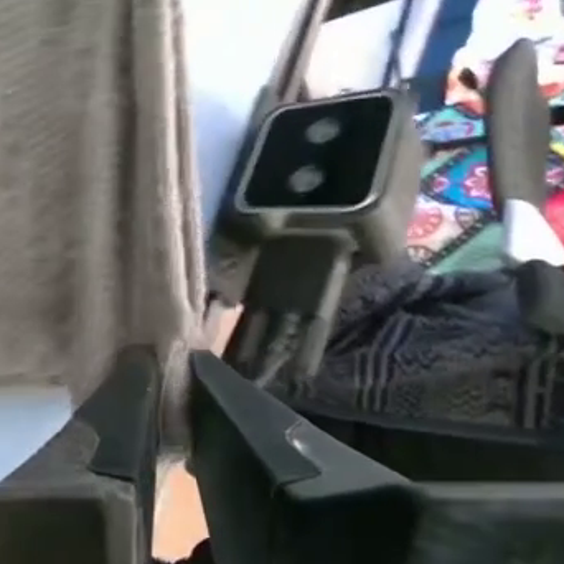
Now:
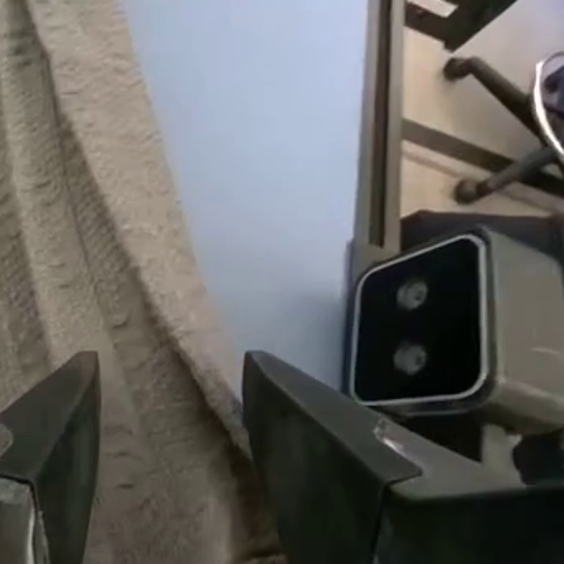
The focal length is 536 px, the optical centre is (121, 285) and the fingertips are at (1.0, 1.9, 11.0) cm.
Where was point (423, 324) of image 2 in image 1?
[324, 156]
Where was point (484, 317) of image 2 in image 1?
[384, 157]
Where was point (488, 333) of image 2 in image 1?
[383, 169]
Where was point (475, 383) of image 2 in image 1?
[361, 203]
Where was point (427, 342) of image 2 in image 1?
[325, 170]
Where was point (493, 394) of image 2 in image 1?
[375, 212]
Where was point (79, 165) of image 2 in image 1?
out of view
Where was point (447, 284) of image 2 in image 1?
[357, 129]
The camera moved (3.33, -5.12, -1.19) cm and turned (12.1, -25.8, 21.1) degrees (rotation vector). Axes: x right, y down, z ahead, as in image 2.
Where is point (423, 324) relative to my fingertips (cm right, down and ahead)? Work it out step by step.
Same point in image 1: (324, 156)
Lens distortion: small
Without the rotation = (324, 156) rotated by (-12.1, 25.8, -21.1) degrees = (592, 118)
Disparity in y = 118 - 324 = -206 px
Pixels from centre = 118 - 285 = -167 px
Depth = (focal length × move down - pixels from centre × move ahead) / disparity = (536 × (-5.12) - (-167) × (-1.19)) / (-206) = (-2744.32 - 198.73) / (-206) = -2943.05 / (-206) = 14.3 cm
Right of the camera = (x - centre x) × depth / focal length = (423 - 121) × 14.3 / 536 = 8.1 cm
Down from the camera = (y - centre y) × depth / focal length = (324 - 285) × 14.3 / 536 = 1.0 cm
Offset = (right, down, depth) - fingertips = (8.1, 1.0, 14.3) - (1.0, 1.9, 11.0) = (7.1, -0.9, 3.3) cm
Between the fingers? no
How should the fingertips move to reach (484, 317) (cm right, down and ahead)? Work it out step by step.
Same point in image 1: (384, 157)
Lens distortion: small
Without the rotation = (384, 157) rotated by (-12.1, 25.8, -21.1) degrees = (686, 78)
Disparity in y = 78 - 317 = -239 px
Pixels from centre = 78 - 285 = -207 px
Depth = (focal length × move down - pixels from centre × move ahead) / disparity = (536 × (-5.12) - (-207) × (-1.19)) / (-239) = (-2744.32 - 246.33) / (-239) = -2990.65 / (-239) = 12.5 cm
Right of the camera = (x - centre x) × depth / focal length = (484 - 121) × 12.5 / 536 = 8.5 cm
Down from the camera = (y - centre y) × depth / focal length = (317 - 285) × 12.5 / 536 = 0.7 cm
Offset = (right, down, depth) - fingertips = (8.5, 0.7, 12.5) - (1.0, 1.9, 11.0) = (7.5, -1.2, 1.5) cm
Between the fingers? no
